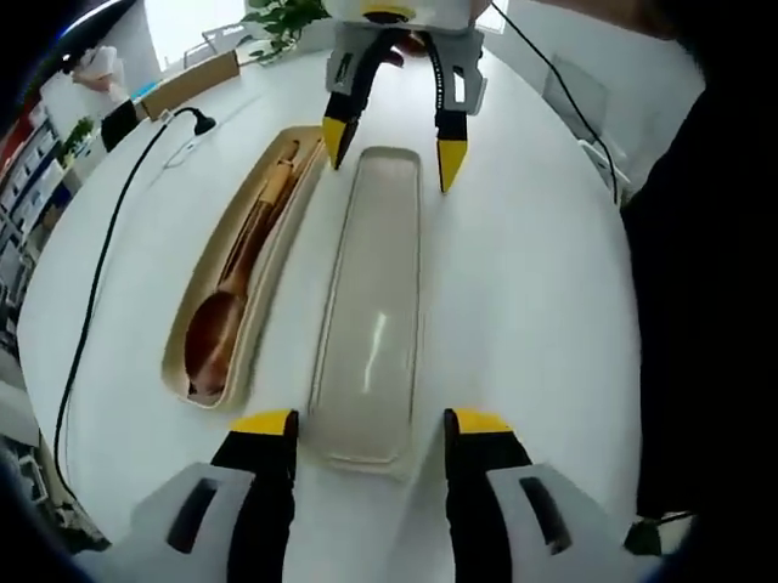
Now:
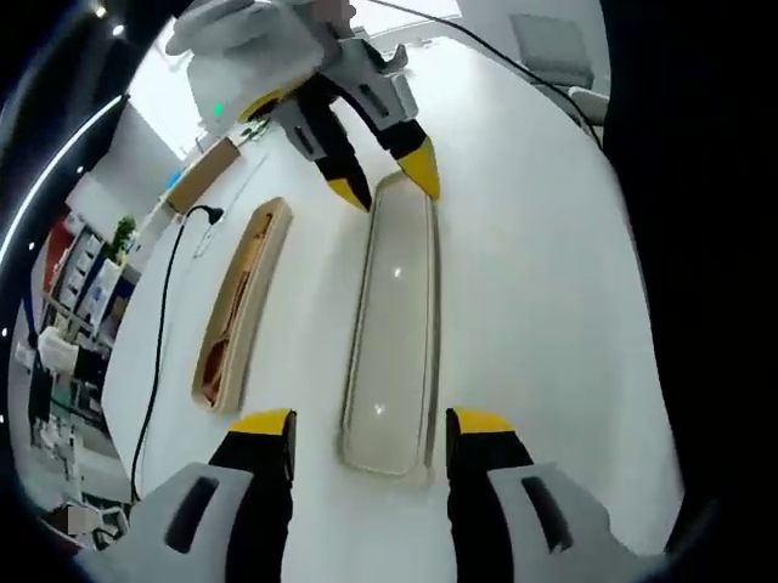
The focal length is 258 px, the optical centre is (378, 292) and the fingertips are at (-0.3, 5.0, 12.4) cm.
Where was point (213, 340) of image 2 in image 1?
[205, 286]
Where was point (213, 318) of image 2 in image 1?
[206, 255]
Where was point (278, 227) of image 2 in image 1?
[318, 161]
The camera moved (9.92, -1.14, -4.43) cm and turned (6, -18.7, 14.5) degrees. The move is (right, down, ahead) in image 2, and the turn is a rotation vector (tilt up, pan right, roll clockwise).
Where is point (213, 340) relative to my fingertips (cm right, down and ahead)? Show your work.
In image 1: (205, 286)
Lens distortion: too large to triangulate
Estimated depth ≈ 20.5 cm
Right of the camera ≈ -15.7 cm
Down from the camera ≈ 4.6 cm
Offset = (right, down, depth) - fingertips = (-15.7, 4.6, 20.5) - (-0.3, 5.0, 12.4) = (-15.4, -0.4, 8.1) cm
If I closed now, would that point be between the fingertips? no
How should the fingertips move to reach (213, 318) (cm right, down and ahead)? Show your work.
In image 1: (206, 255)
Lens distortion: too large to triangulate
Estimated depth ≈ 21.4 cm
Right of the camera ≈ -16.2 cm
Down from the camera ≈ 2.6 cm
Offset = (right, down, depth) - fingertips = (-16.2, 2.6, 21.4) - (-0.3, 5.0, 12.4) = (-15.9, -2.4, 9.0) cm
If I closed now, would that point be between the fingertips? no
